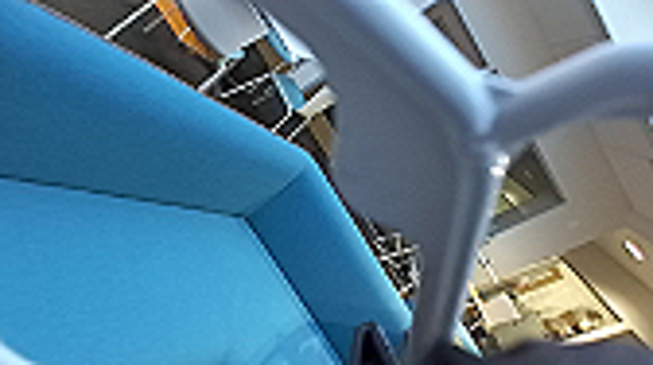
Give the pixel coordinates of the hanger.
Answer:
(468, 184)

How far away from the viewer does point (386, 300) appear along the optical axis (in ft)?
4.082

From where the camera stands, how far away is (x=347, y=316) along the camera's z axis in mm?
1246
